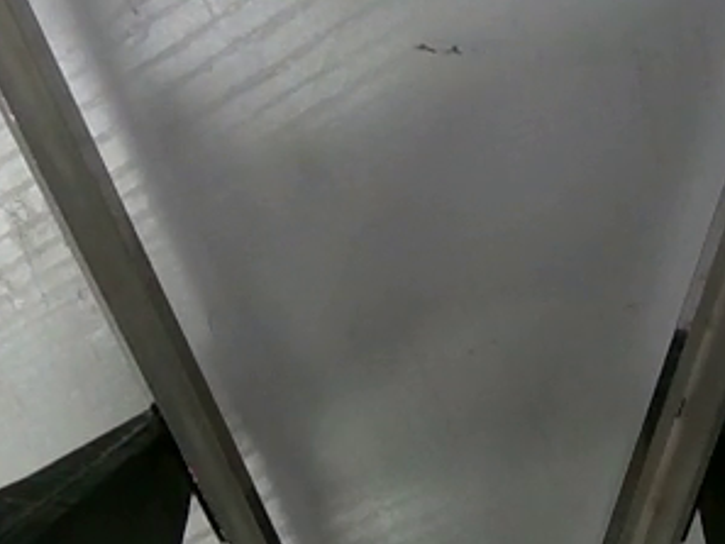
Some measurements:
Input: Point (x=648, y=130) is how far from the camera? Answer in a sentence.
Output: Point (x=648, y=130) appears at a camera distance of 0.140 m.
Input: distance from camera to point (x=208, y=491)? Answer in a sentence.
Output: From the lens, point (x=208, y=491) is about 0.153 m away.
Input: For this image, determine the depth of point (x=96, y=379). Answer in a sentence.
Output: Point (x=96, y=379) is at a depth of 0.153 m.
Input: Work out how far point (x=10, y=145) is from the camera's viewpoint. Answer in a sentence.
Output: The camera sees point (x=10, y=145) at a depth of 0.144 m.
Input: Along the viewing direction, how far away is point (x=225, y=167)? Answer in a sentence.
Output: The distance between the lens and point (x=225, y=167) is 0.144 m.
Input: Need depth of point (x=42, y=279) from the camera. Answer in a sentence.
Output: The camera sees point (x=42, y=279) at a depth of 0.149 m.
